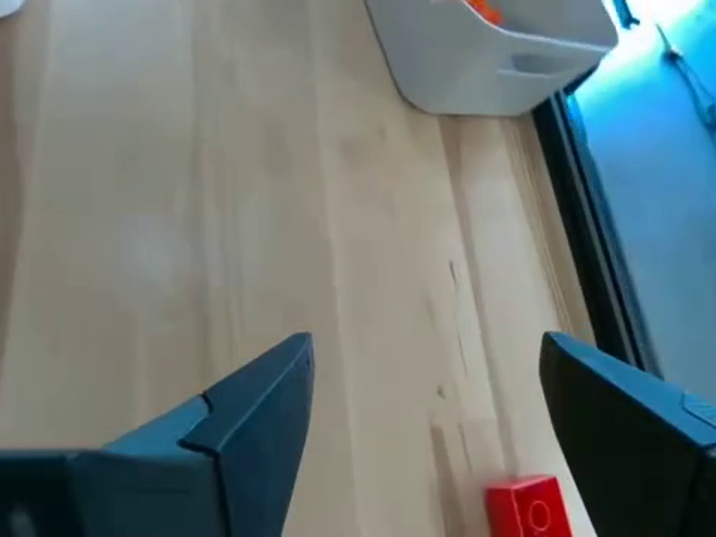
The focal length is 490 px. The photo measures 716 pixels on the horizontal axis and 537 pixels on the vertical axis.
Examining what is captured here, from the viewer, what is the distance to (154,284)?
21.4cm

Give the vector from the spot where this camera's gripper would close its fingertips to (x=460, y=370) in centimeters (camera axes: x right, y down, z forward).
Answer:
(3.9, 3.7, 15.4)

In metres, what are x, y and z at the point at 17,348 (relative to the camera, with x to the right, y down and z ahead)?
(-0.126, 0.030, 0.185)

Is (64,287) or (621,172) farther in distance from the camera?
(621,172)

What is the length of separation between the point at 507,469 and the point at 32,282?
237mm

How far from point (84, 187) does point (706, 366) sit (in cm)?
208.4

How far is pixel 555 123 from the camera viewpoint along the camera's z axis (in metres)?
0.355

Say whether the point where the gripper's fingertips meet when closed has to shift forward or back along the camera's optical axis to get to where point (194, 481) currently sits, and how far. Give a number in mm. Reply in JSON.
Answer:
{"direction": "back", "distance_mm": 55}

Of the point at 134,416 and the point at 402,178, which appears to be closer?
the point at 134,416

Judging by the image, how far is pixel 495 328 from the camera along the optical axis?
0.283m

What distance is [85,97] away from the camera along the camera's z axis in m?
0.232

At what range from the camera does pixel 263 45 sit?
288 millimetres

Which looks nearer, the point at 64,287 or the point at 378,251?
the point at 64,287

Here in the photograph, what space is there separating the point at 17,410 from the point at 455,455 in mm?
188

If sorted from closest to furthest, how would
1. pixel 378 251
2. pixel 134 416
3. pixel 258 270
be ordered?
pixel 134 416 < pixel 258 270 < pixel 378 251

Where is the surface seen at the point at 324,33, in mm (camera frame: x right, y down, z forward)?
(-21, -151, 313)

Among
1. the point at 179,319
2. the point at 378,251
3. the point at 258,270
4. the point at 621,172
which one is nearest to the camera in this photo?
the point at 179,319

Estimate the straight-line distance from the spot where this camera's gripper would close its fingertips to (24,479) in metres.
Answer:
0.083

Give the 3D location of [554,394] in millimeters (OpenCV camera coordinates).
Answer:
(40, 26, 96)

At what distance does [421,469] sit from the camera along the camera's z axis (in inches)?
9.15

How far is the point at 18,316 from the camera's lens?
189mm

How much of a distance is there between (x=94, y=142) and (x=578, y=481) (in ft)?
0.763

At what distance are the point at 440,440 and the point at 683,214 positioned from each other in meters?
2.281

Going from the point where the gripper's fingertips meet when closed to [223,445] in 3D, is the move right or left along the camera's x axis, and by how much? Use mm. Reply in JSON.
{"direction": "left", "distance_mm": 34}

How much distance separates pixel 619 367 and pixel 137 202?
208mm

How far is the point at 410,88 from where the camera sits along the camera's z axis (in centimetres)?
31.4

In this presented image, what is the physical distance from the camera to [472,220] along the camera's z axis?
30.7 cm
